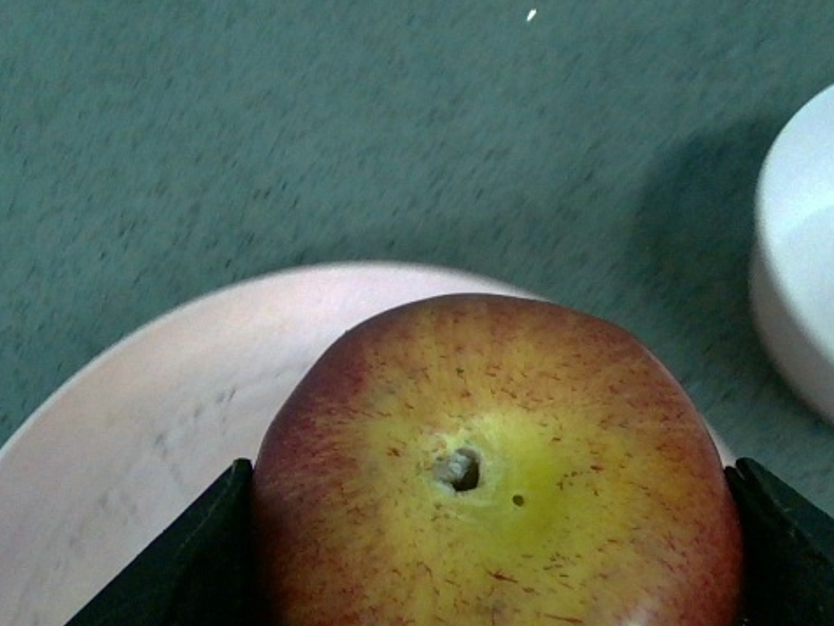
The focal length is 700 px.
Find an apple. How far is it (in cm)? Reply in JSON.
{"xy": [498, 532], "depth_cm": 7.9}
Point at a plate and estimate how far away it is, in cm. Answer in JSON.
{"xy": [116, 453], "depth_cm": 21.0}
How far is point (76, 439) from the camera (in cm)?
20.5
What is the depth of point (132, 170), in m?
0.28
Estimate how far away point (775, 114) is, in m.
0.25
